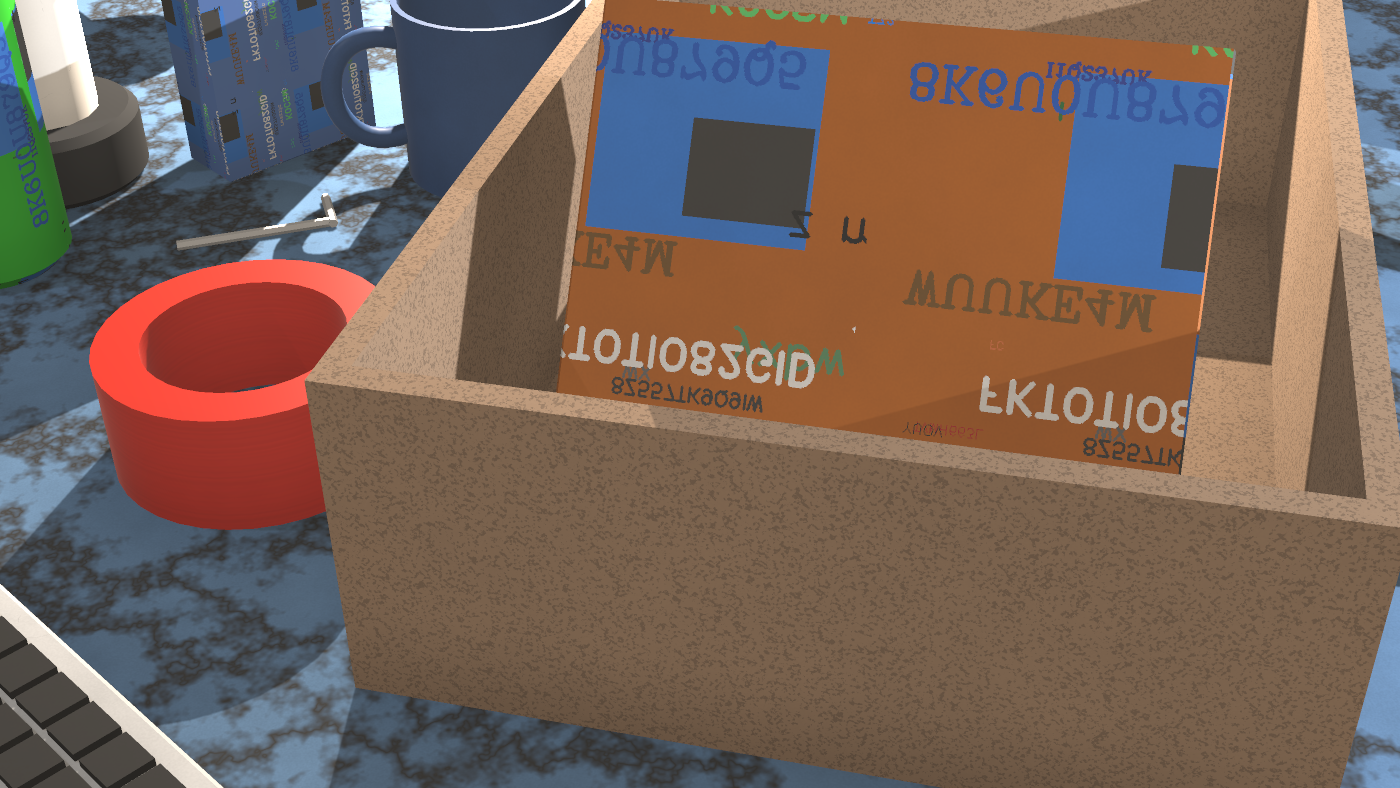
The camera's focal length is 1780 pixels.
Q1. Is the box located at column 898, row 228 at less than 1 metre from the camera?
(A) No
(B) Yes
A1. B

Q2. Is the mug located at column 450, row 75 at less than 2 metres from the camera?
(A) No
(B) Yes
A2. B

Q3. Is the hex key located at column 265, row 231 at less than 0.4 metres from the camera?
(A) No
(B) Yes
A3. A

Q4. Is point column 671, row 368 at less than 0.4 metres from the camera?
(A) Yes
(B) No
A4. B

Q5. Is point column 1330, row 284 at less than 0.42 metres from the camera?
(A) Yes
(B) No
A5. B

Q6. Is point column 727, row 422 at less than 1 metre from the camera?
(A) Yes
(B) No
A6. A

